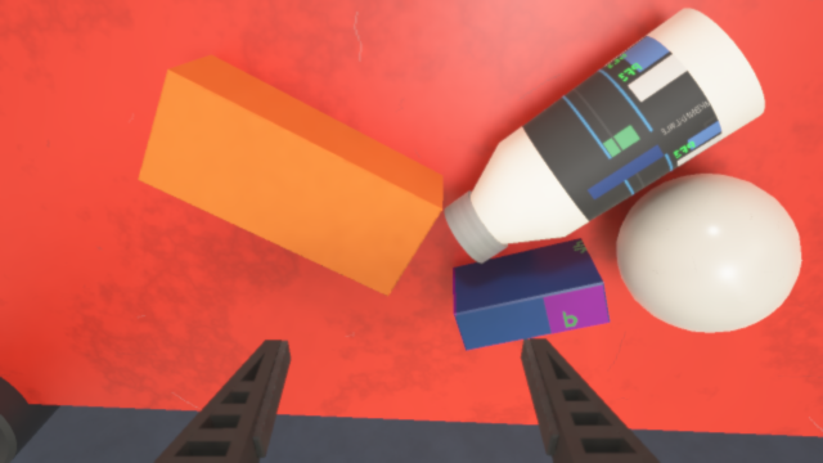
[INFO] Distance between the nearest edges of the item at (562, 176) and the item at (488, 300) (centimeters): 1.6
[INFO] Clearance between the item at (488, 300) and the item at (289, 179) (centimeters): 3.0
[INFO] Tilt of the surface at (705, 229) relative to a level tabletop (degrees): 50
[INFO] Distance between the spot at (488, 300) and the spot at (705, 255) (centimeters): 8.8
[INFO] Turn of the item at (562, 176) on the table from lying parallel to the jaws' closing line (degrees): 40
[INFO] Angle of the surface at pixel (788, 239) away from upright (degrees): 39
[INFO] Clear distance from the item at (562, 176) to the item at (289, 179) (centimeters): 0.4
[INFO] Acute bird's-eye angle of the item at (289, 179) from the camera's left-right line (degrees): 28
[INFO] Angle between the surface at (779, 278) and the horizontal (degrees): 25
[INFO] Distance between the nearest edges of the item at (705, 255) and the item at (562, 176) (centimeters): 0.7
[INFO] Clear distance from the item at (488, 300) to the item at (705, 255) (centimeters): 0.9
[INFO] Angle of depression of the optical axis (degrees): 62
